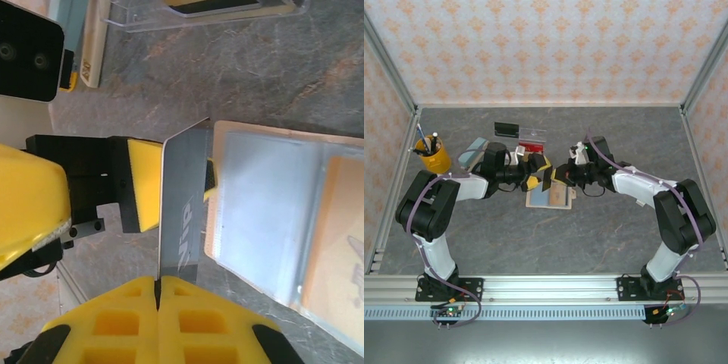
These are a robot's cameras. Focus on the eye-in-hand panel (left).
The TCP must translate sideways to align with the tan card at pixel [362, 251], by 92 mm right.
